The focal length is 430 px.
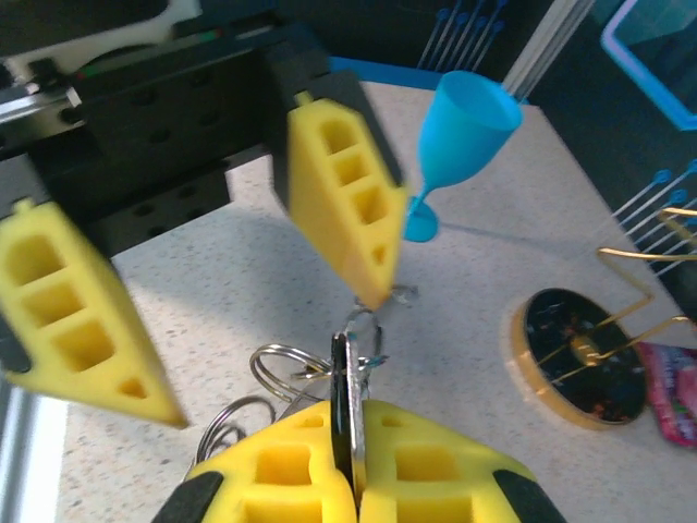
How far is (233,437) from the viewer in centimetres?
32.0

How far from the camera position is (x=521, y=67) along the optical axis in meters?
0.778

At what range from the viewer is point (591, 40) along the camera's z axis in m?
0.688

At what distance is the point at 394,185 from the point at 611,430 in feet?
1.417

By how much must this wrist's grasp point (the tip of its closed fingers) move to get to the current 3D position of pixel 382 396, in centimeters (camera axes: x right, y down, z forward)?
(2.7, 8.0, 28.1)

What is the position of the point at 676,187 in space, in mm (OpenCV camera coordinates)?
(445, -106, 574)

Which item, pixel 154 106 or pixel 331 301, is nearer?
pixel 154 106

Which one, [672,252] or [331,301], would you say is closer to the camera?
[331,301]

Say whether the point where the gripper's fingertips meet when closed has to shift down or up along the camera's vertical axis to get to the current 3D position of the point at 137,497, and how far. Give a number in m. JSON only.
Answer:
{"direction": "down", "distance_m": 0.120}

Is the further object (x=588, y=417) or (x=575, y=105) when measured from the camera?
(x=575, y=105)

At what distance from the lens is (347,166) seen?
0.128 meters

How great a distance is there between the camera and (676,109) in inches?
22.54

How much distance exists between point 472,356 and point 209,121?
36.2 centimetres

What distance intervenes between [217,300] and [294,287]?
7.3cm

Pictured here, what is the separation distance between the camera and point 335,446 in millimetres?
68

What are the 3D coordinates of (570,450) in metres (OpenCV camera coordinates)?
(0.208, 0.174, 0.399)

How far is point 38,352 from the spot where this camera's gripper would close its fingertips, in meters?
0.072

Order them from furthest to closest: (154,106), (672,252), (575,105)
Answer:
(575,105) > (672,252) > (154,106)

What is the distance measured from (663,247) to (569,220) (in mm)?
131

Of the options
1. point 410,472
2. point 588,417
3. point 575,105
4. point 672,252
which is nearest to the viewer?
point 410,472

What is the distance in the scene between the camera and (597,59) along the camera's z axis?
680mm

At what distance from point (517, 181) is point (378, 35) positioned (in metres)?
0.325

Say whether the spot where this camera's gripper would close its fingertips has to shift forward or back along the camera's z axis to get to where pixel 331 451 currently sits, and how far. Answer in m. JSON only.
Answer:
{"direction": "back", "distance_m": 0.024}

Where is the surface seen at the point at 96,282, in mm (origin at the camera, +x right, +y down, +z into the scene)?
(-61, 4, 101)

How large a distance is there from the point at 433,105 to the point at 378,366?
0.800ft

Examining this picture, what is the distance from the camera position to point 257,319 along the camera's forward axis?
0.380 meters

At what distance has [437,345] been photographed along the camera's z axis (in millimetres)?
421
